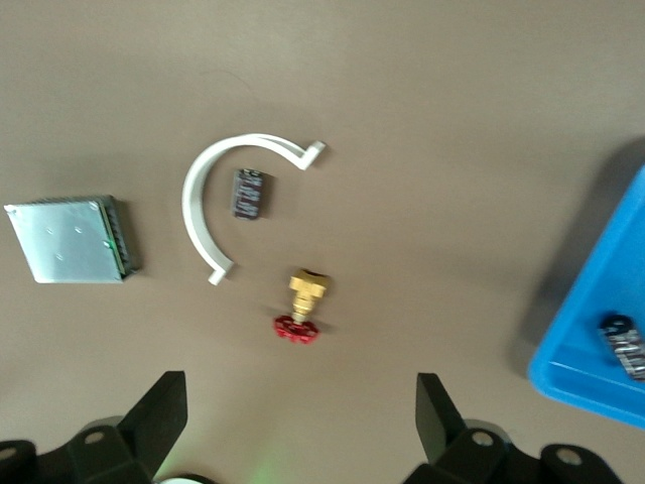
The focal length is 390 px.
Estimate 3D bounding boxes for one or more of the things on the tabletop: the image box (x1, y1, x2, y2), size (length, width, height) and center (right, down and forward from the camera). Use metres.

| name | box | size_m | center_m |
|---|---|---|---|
| white curved plastic part | [182, 134, 326, 285] | [0.192, 0.093, 0.026] | [-0.090, -0.054, 0.405] |
| brass valve | [289, 269, 329, 324] | [0.052, 0.037, 0.028] | [-0.012, 0.057, 0.427] |
| silver metal box | [5, 196, 136, 283] | [0.127, 0.099, 0.038] | [-0.292, -0.007, 0.467] |

